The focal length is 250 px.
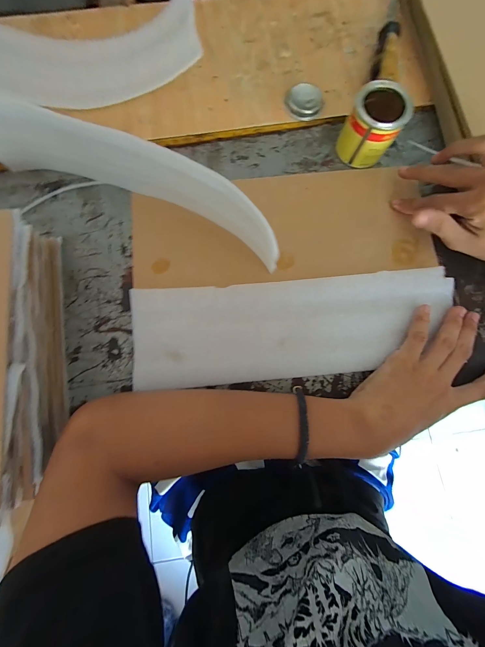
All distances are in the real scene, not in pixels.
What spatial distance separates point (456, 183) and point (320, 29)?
29.2cm

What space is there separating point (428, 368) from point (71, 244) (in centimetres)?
40.6

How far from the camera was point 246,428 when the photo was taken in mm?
225

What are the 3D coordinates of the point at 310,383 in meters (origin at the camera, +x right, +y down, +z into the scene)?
(0.070, 0.062, 0.272)

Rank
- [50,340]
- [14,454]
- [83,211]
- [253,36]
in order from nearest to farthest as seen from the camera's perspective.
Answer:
[14,454], [50,340], [83,211], [253,36]

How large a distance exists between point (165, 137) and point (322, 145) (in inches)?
7.66

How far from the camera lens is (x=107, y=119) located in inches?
11.19

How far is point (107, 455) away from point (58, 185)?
312 mm

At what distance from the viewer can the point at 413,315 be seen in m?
0.270

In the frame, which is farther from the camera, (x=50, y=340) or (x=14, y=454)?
(x=50, y=340)

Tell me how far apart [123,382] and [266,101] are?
0.380 m

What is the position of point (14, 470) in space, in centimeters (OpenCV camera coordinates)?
(-17.9, 11.4, 19.6)

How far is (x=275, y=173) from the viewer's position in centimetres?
30.4

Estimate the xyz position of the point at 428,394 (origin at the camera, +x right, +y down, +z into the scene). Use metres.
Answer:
(0.173, 0.065, 0.247)

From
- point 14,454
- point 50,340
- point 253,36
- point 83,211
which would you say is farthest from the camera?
point 253,36

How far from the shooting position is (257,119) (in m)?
0.304

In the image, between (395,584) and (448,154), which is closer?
(448,154)

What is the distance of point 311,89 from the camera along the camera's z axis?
0.968 ft

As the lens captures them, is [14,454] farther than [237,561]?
No

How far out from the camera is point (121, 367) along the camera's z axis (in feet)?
0.876

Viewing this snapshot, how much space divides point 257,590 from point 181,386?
224 mm

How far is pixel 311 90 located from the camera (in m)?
0.295

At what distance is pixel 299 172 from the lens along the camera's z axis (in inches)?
11.82
